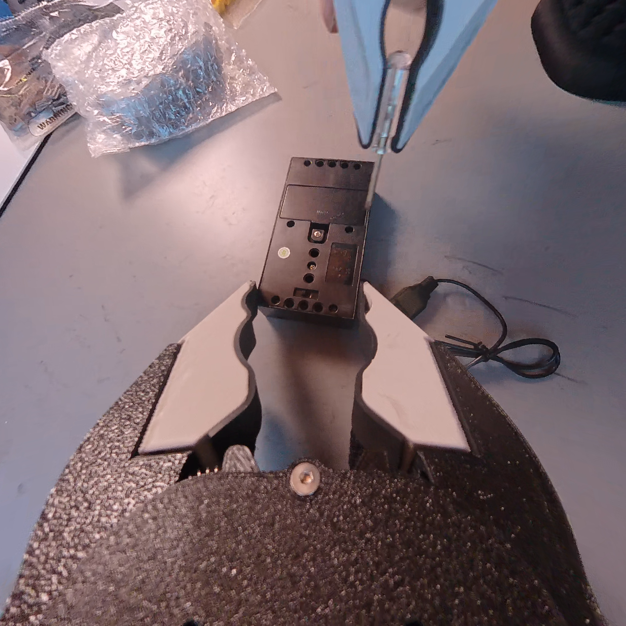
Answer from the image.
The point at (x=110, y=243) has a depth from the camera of 7.8 inches.
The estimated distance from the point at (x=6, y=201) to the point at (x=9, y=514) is 9.3 inches.
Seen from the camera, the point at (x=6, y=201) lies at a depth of 8.7 inches.
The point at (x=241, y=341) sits 3.8 inches from the camera.
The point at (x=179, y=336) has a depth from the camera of 6.7 inches.
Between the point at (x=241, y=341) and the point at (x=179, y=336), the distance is 3.8 inches.
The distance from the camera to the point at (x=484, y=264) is 6.4 inches.
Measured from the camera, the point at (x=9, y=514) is 5.9 inches away.
